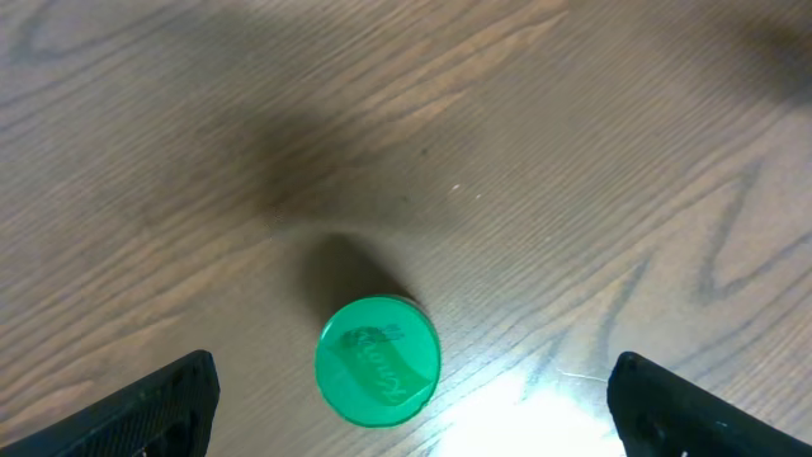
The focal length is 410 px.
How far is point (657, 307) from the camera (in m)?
0.292
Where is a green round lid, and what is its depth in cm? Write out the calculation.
Position in the image: (378, 343)
Opposite edges: (377, 296), (377, 427)
Apparent size = 427 − 296 = 131 px
Physical size ≈ 6.5 cm
Depth = focal length × physical size ÷ apparent size = 410 × 6.5 ÷ 131 = 20.3 cm
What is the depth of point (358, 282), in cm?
29.8
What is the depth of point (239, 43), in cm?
32.5
